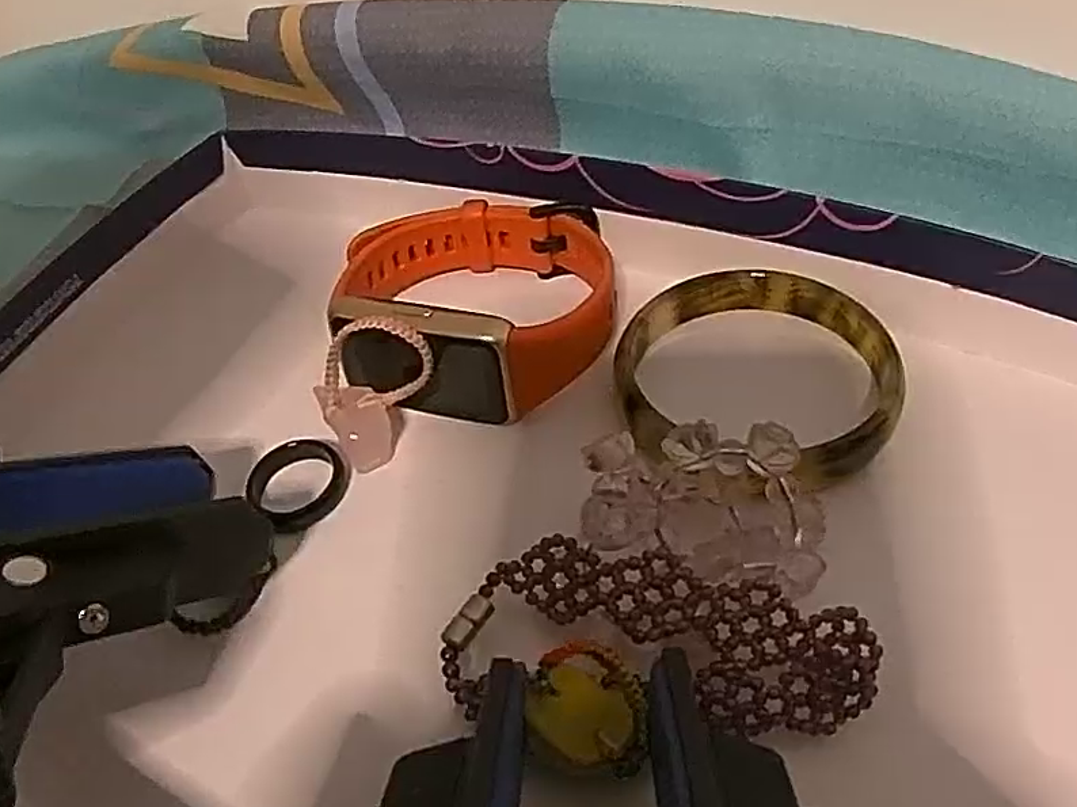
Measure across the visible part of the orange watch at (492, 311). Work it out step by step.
Physical size ≈ 6.2 cm
Edges: (330, 300), (614, 320)
Size in pixels = sqrt((614 - 330)^2 + (320 - 300)^2) = 285 px
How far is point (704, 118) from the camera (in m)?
0.237
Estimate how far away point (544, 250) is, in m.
0.203
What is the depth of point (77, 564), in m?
0.111
